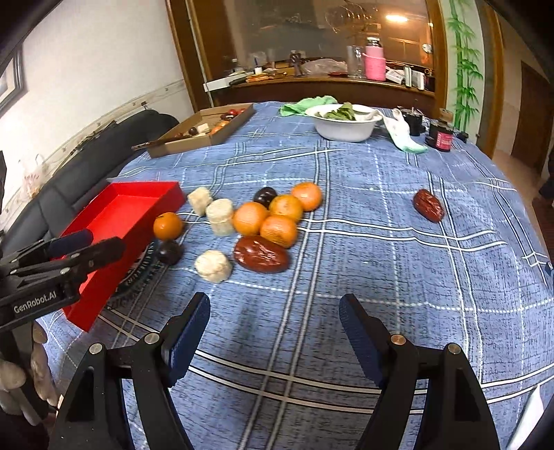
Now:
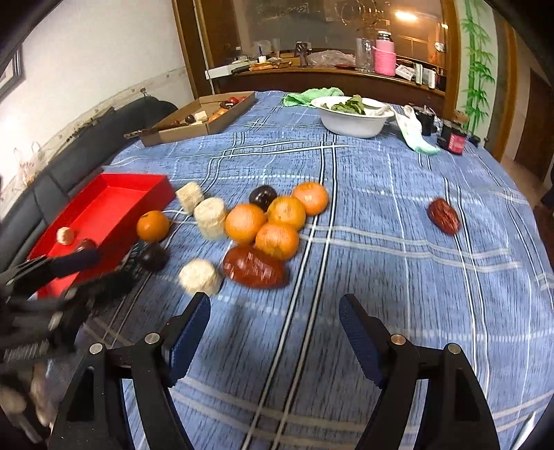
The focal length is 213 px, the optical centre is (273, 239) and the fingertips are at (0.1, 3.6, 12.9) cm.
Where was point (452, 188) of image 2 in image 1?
[435, 180]
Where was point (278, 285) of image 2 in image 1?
[281, 267]
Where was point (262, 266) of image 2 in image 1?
[267, 252]
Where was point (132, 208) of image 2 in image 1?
[148, 211]
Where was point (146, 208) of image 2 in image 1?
[159, 212]
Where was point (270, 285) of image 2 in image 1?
[275, 266]
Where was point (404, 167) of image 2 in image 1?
[390, 165]
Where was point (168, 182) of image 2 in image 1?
[179, 188]
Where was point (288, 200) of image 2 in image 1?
[287, 198]
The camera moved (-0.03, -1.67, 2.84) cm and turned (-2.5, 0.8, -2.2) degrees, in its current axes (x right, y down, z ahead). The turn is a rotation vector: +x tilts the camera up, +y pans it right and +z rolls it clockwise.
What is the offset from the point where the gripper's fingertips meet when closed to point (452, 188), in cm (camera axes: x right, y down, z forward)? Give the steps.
In image 1: (435, 180)
Lens distortion: too large to triangulate
Depth: about 17.3 cm
Right of the camera: about 20.4 cm
Down from the camera: about -5.8 cm
From the fingertips = (right, down, depth) - fingertips = (20.4, -5.8, 17.3) - (0.1, 3.6, 12.9) = (20.3, -9.4, 4.4) cm
Between the fingers? no
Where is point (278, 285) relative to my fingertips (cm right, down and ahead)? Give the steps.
In image 1: (281, 267)
Lens distortion: small
With the camera's turn undone = (281, 267) rotated by (2.5, -0.8, 2.2) degrees = (277, 258)
Parallax in y = 258 - 285 = -27 px
Pixels from centre = 258 - 239 = 19 px
Depth = (focal length * move down - pixels from centre * move ahead) / parallax = (213 * (-1.67) - 19 * 2.84) / (-27) = (-355.71 - 53.96) / (-27) = -409.67 / (-27) = 15.2 cm
Right of the camera = (x - centre x) * depth / focal length = (278 - 273) * 15.2 / 213 = 0.4 cm
Down from the camera = (y - centre y) * depth / focal length = (285 - 239) * 15.2 / 213 = 3.3 cm
From the fingertips = (right, down, depth) - fingertips = (0.4, 3.3, 15.2) - (0.1, 3.6, 12.9) = (0.3, -0.3, 2.3) cm
Between the fingers? no
